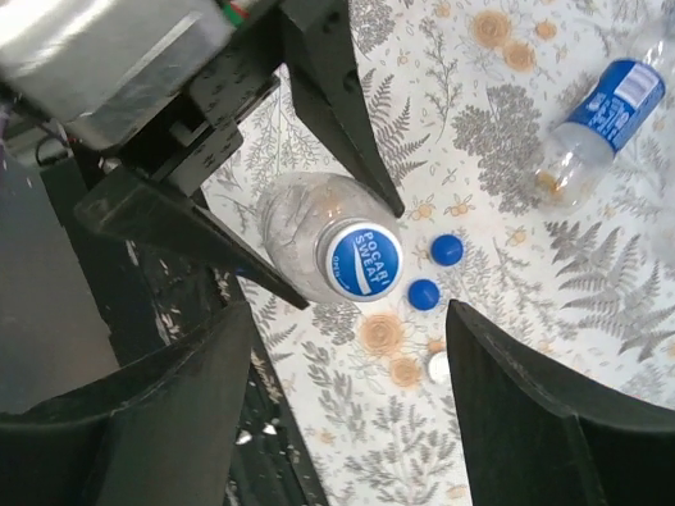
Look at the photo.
Subtracting the depth of the spot at pixel (506, 383) from that of the spot at pixel (130, 203) gives 6.5 centimetres.
From the viewpoint of this photo, the spot at pixel (501, 168) is 48.8 centimetres away.
The depth of the spot at pixel (484, 336) is 11.2 centimetres.
